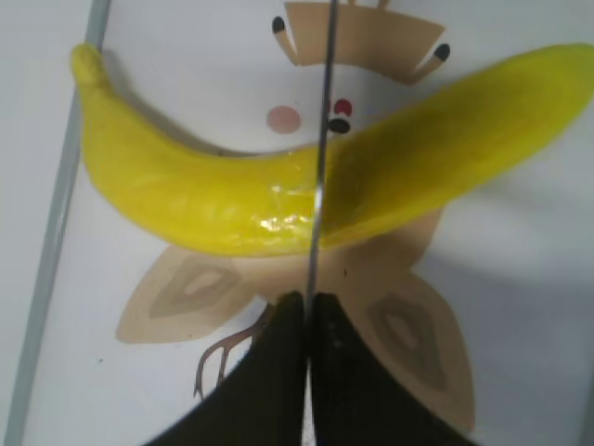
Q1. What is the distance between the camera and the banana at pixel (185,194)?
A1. 14.9 centimeters.

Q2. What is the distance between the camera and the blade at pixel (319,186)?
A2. 14.1 centimeters.

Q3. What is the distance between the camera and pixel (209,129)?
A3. 18.0 centimeters.

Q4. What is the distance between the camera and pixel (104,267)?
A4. 18.8 centimeters.

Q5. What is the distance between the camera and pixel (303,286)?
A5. 17.6 centimeters.

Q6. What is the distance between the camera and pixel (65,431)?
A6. 19.2 centimeters.

